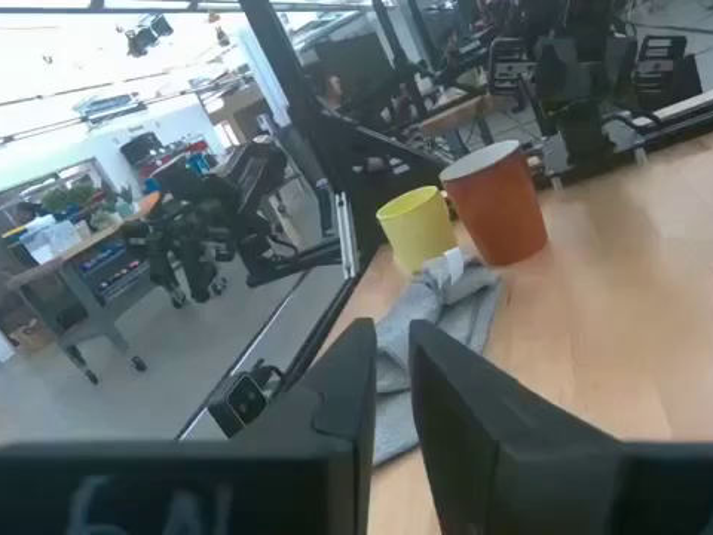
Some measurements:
Which is at less depth: the surface at [33, 128] or the surface at [422, 245]?
[A] the surface at [33, 128] [B] the surface at [422, 245]
B
What's the distance to the surface at [361, 280] from the camera position?
[A] 0.724 m [B] 1.368 m
A
Give me the range from the camera to the surface at [534, 387].
[A] 0.598 m [B] 0.357 m
B
